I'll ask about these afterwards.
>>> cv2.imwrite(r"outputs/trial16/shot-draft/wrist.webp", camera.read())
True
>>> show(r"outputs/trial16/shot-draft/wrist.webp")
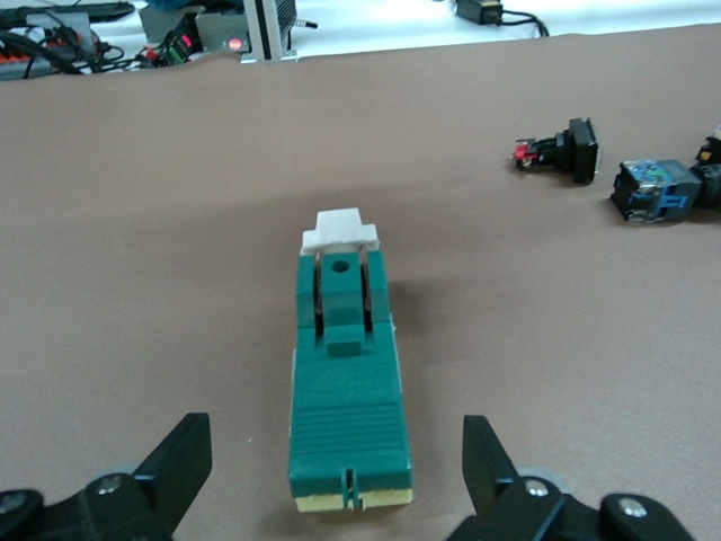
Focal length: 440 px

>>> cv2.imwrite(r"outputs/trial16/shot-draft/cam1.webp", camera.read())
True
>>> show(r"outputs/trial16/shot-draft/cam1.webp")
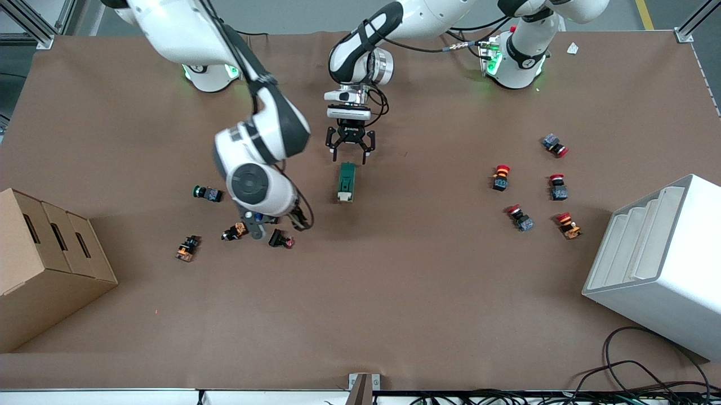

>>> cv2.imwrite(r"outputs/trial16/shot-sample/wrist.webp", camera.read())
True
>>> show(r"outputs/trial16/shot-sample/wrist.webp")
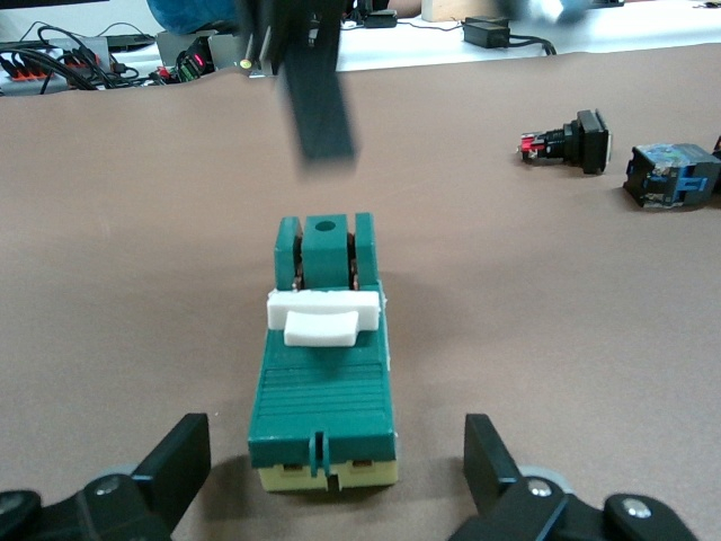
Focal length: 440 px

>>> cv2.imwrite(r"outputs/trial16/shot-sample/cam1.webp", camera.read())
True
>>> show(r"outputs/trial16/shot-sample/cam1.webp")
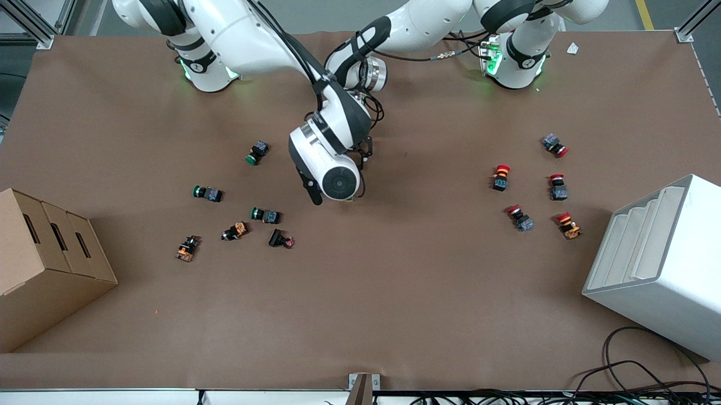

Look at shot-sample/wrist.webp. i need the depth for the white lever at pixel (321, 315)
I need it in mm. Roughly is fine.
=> 154 millimeters.
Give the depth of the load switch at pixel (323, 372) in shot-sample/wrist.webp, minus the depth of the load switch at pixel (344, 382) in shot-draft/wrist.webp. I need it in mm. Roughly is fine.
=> -32 millimeters.
